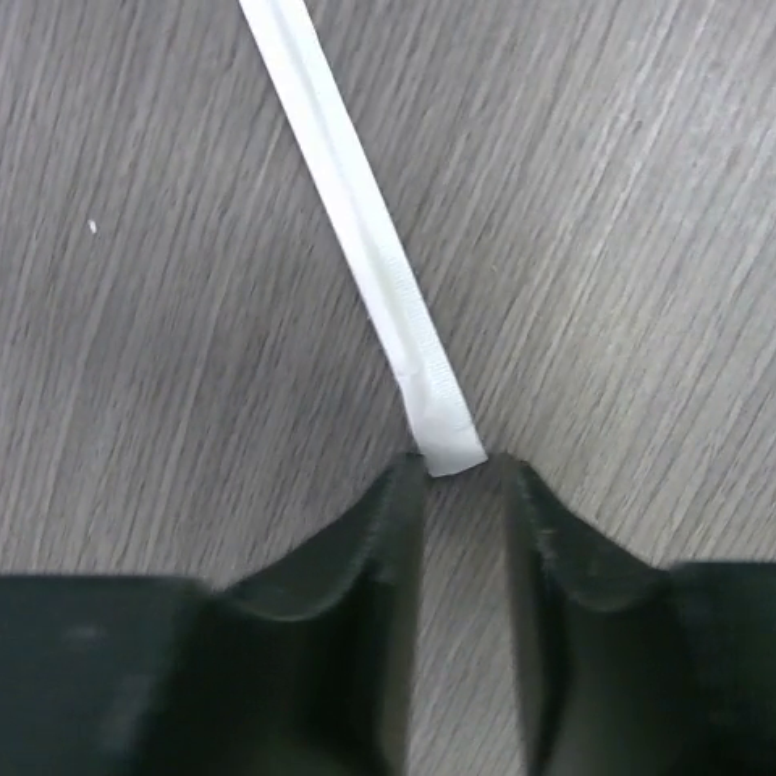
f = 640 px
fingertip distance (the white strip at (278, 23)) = 0.102 meters.
